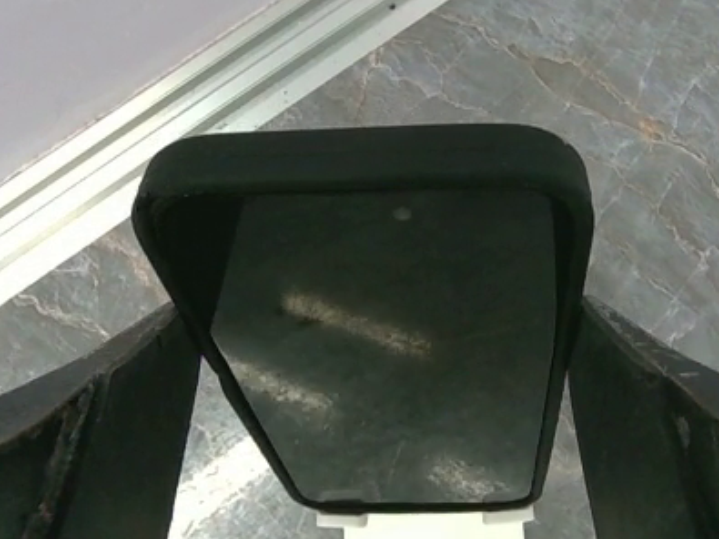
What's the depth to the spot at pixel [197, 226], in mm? 110
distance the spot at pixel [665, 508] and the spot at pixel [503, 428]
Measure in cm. 7.4
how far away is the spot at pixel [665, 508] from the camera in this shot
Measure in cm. 9.5
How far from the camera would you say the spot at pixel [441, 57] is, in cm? 31.1
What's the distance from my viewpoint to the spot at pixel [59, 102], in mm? 333
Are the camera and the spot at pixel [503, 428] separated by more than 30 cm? No.
